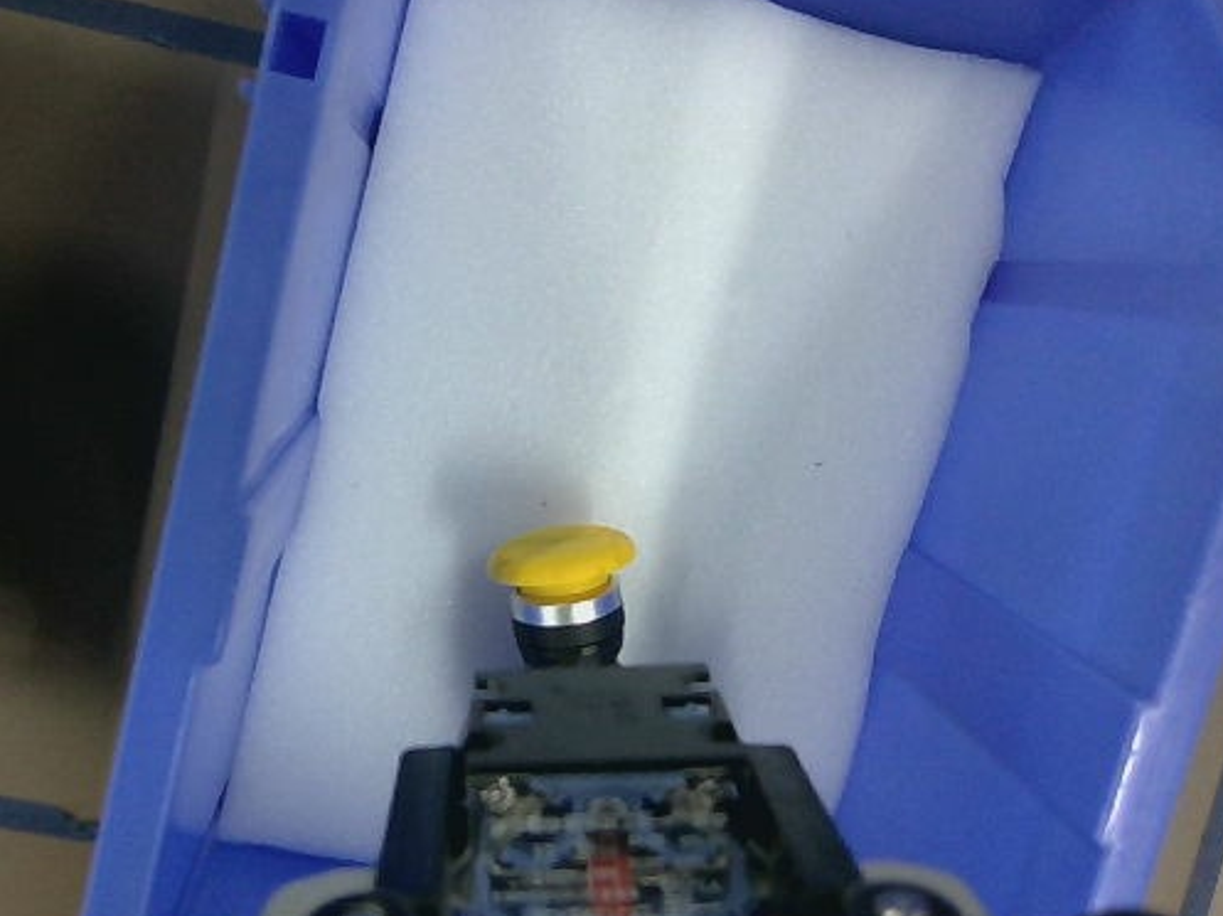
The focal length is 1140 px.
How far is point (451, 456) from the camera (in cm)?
31.3
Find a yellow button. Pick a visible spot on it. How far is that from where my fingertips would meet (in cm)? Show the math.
Where the fingertips would meet: pixel (596, 813), depth: about 16.0 cm
Yellow button: pixel (564, 562), depth: about 28.7 cm
Forward = object depth - fingertip depth = 28.7 - 16.0 = 12.7 cm
Right of the fingertips: about 0.1 cm
Down from the fingertips: about -1.7 cm
Total distance = sqrt(forward^2 + right^2 + down^2) = sqrt(12.7^2 + 0.1^2 + (-1.7)^2) = 12.8 cm
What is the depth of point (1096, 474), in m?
0.255
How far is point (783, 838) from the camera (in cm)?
13.1
